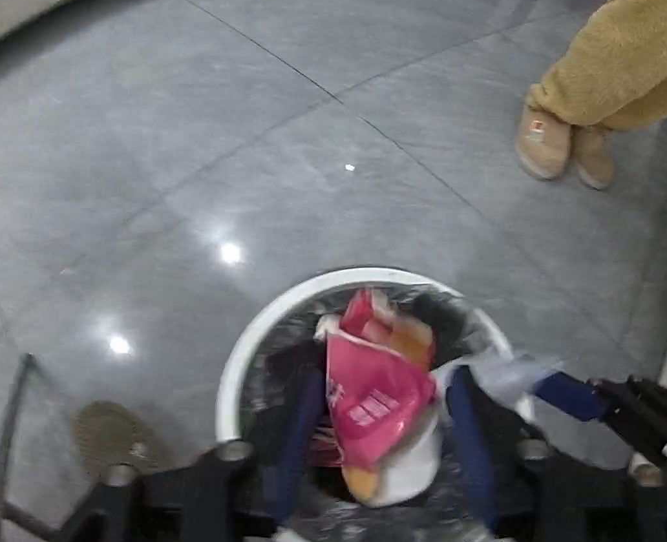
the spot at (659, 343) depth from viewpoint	636 mm.
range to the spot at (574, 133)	836 mm.
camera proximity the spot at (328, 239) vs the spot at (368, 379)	The spot at (368, 379).
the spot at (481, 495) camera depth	65 mm.
